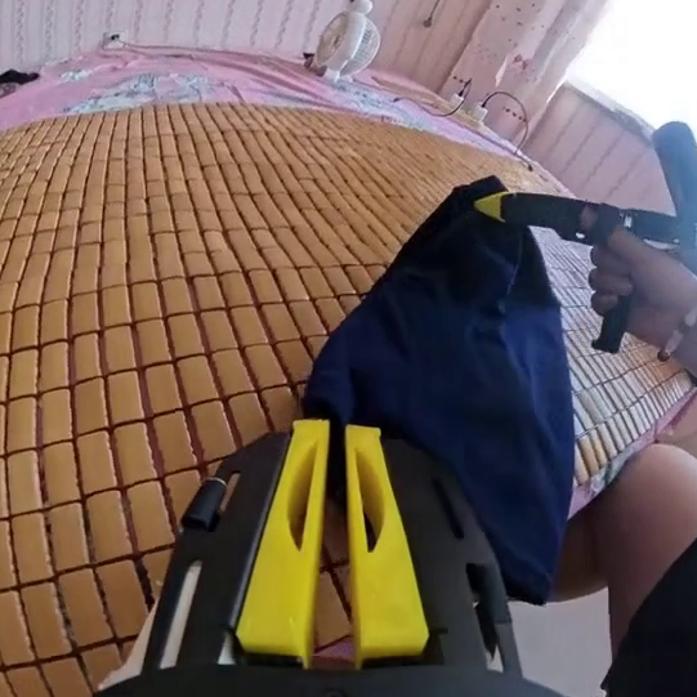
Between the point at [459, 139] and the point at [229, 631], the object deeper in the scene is the point at [459, 139].
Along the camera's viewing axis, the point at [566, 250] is 66.8 cm out.
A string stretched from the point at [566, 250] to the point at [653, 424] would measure 40.7 cm.
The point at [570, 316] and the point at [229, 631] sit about 56.5 cm from each other.
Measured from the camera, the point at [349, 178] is 54.3 cm away.
